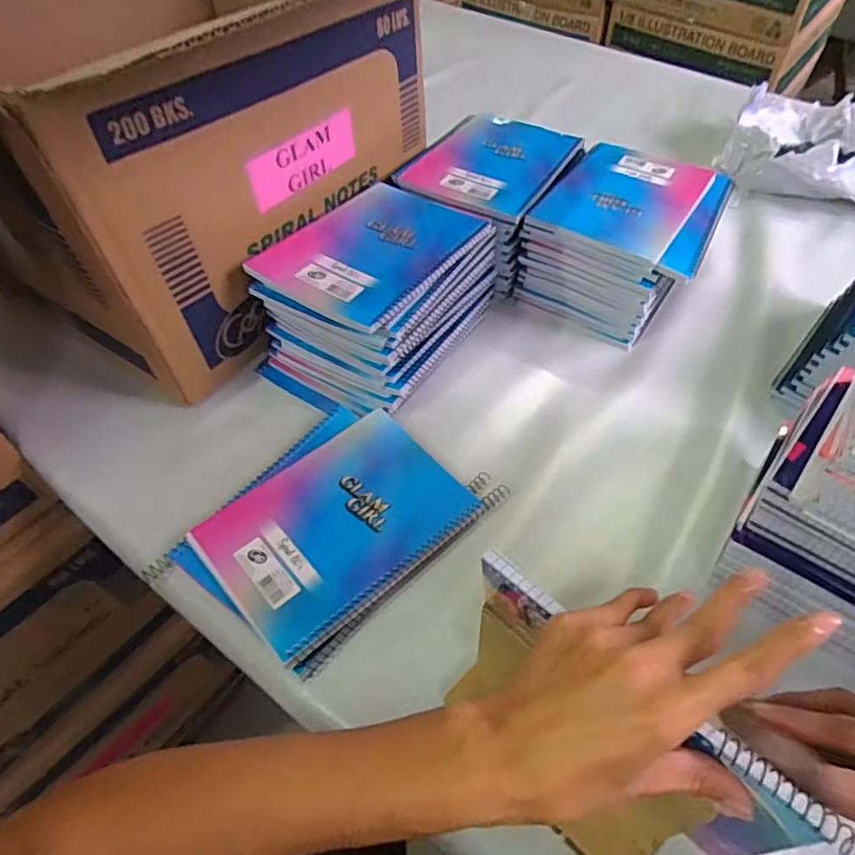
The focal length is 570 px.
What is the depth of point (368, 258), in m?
0.544
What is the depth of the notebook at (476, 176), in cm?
66.2
